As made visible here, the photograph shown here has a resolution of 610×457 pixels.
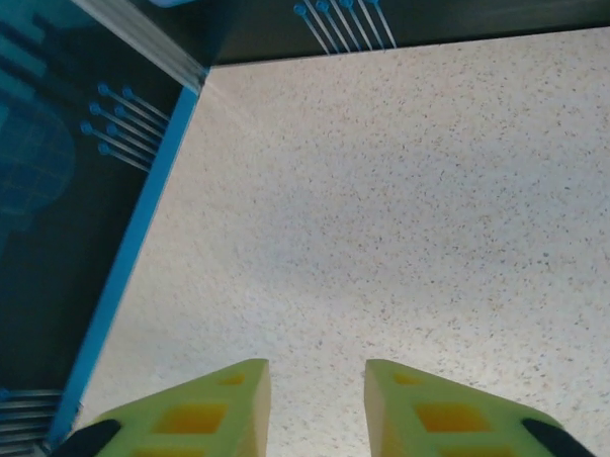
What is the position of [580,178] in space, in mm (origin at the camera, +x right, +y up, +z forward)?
(267, 49, 377)

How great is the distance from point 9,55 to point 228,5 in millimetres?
319

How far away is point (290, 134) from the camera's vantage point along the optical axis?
1.953 ft

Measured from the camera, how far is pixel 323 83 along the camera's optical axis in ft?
1.946

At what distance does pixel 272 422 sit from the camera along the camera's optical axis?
0.466 m

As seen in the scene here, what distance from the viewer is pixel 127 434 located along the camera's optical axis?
0.060m

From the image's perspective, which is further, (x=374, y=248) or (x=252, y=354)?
(x=252, y=354)

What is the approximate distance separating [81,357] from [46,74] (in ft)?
1.575

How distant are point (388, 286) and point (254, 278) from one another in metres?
0.194

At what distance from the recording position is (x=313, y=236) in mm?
519

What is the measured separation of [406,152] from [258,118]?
0.268 m

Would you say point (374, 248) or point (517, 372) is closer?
point (517, 372)

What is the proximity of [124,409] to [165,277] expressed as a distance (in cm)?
60.9

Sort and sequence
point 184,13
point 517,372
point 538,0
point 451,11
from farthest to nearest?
point 184,13, point 451,11, point 538,0, point 517,372

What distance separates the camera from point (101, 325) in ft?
2.309

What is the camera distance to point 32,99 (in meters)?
0.599

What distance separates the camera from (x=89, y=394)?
650mm

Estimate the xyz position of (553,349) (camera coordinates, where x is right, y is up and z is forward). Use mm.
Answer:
(222, -108, 347)

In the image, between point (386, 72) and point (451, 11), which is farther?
point (386, 72)

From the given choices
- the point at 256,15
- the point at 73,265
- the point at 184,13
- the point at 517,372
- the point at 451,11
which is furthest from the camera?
the point at 73,265

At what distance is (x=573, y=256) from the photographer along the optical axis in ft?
1.184

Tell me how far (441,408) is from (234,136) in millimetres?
634

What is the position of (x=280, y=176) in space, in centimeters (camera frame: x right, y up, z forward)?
(-3.5, 7.6, 58.0)
